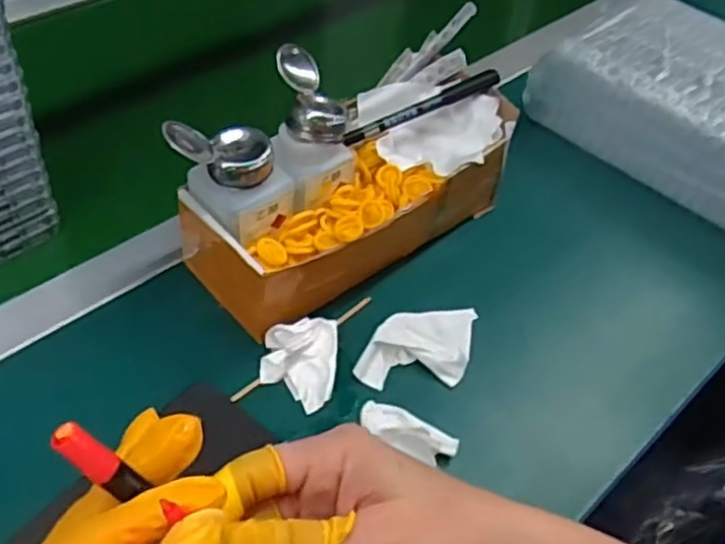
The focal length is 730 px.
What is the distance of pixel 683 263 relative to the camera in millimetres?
597

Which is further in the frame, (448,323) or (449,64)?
(449,64)

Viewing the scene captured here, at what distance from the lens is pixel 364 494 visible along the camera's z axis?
27.2 centimetres

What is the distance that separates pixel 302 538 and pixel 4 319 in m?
0.330

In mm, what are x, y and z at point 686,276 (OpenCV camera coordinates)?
(255, 4, 591)

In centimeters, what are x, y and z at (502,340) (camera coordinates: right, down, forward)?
(9.8, 4.8, 51.5)

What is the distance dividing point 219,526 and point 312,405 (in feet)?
0.781

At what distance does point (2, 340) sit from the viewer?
0.490 metres

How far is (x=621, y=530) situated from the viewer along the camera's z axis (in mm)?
620

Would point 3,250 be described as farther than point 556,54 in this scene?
No

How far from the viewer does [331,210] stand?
48.2cm

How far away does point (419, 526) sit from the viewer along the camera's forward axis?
26.5 centimetres

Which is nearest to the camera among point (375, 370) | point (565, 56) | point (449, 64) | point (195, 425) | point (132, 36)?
point (195, 425)

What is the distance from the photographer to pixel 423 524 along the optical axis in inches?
10.45

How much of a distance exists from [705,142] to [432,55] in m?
0.218

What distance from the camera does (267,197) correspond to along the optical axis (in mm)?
449

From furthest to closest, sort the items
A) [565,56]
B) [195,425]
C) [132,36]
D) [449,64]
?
1. [132,36]
2. [565,56]
3. [449,64]
4. [195,425]

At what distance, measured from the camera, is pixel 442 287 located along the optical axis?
1.757 feet

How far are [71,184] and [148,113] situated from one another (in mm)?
112

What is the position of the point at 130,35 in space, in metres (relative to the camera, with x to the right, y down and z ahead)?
(-0.223, -0.227, 0.696)

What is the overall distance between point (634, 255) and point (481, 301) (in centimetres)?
15.6

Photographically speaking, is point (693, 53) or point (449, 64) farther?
point (693, 53)

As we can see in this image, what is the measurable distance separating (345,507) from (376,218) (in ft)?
0.756
